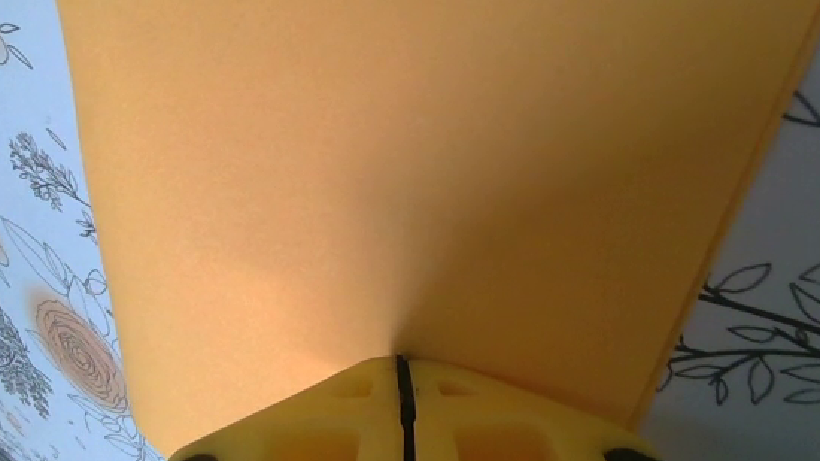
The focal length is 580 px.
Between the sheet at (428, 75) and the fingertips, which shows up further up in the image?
The sheet at (428, 75).
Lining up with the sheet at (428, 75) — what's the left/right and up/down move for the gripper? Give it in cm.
Right 0.2 centimetres; up 5.3 centimetres.
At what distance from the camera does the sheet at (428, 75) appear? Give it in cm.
6.6 centimetres.
